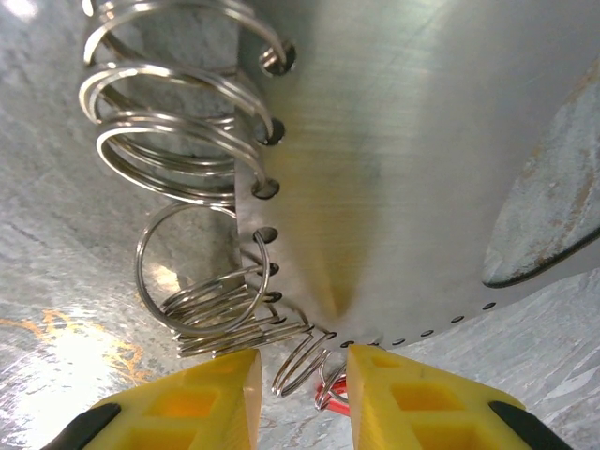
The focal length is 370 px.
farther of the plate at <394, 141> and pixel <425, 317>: pixel <425, 317>
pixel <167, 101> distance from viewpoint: 50 millimeters
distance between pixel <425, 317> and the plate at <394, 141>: 62 millimeters
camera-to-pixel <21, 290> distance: 69 millimeters
